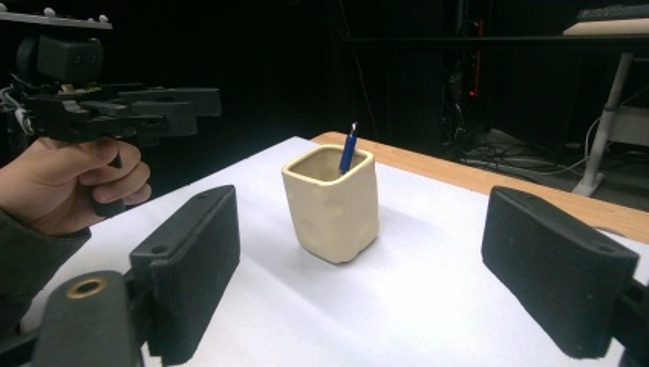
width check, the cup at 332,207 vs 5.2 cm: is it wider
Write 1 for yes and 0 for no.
1

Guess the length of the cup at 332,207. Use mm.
137 mm

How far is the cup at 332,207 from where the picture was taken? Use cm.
32.6 cm

